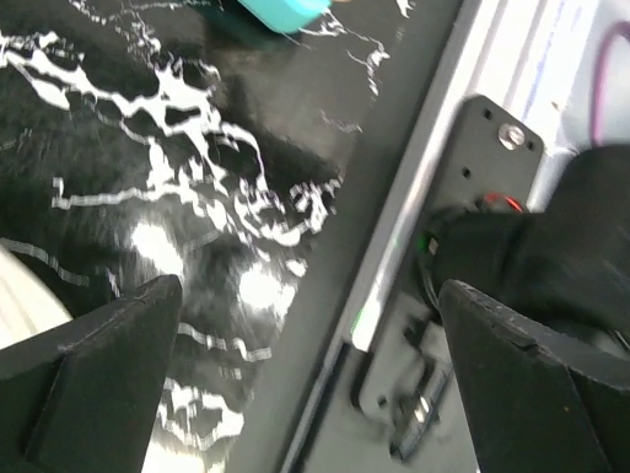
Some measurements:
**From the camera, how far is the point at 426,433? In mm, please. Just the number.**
274

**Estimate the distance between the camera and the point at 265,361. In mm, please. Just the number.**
249

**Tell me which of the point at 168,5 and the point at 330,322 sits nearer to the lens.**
point at 168,5

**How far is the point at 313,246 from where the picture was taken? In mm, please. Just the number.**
258

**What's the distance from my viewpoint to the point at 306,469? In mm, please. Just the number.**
257

